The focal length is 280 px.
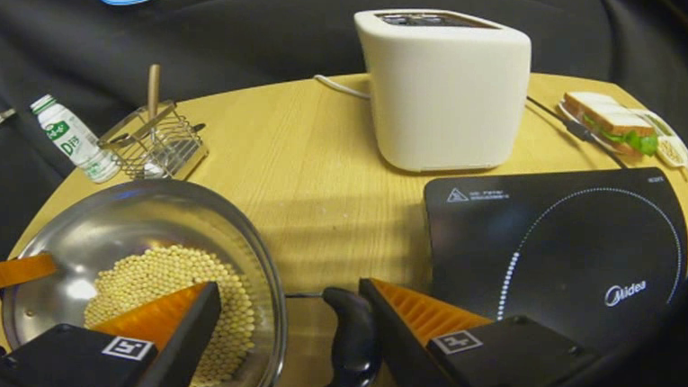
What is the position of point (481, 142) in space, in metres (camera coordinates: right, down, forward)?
(0.127, -0.050, 0.214)

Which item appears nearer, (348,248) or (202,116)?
(348,248)

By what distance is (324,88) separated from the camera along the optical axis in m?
0.421

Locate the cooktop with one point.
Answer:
(560, 247)

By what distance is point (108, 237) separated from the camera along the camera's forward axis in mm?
171

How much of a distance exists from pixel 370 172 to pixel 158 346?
0.239m

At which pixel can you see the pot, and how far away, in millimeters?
(138, 284), 161 millimeters

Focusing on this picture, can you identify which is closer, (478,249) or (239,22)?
(478,249)

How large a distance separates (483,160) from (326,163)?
0.541 ft

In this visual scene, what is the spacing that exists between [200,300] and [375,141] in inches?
9.97

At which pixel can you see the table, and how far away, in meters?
[301,157], 0.298 meters

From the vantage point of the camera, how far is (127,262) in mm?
173

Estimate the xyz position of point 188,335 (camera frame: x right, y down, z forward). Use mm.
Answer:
(-58, 65, 80)

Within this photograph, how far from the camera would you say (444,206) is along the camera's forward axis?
170 mm

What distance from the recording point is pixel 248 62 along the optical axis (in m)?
0.516

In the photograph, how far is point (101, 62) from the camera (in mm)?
415

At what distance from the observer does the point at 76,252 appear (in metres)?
0.150

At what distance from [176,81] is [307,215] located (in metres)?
0.581

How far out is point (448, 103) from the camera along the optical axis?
18.6 centimetres

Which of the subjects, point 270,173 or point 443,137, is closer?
point 443,137
